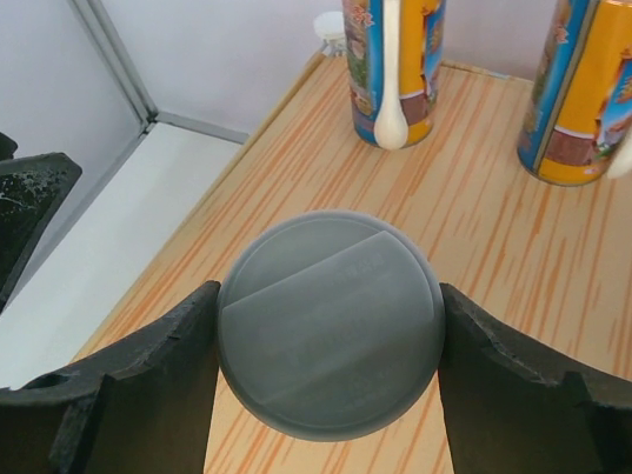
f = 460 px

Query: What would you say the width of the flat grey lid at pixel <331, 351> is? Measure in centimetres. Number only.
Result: 6.2
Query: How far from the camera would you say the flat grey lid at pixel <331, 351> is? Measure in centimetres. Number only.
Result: 12.6
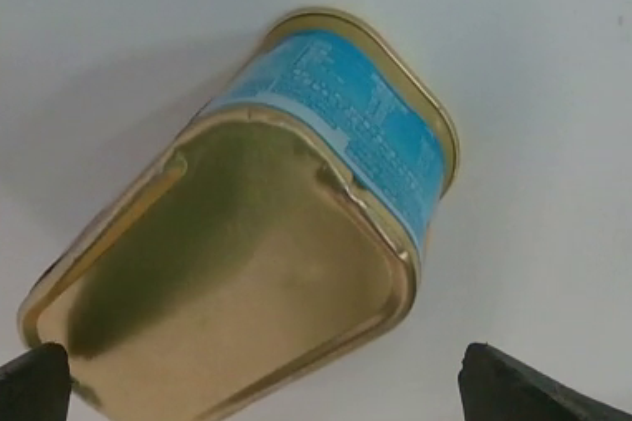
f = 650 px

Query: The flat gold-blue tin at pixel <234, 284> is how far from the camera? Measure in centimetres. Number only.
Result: 12.5
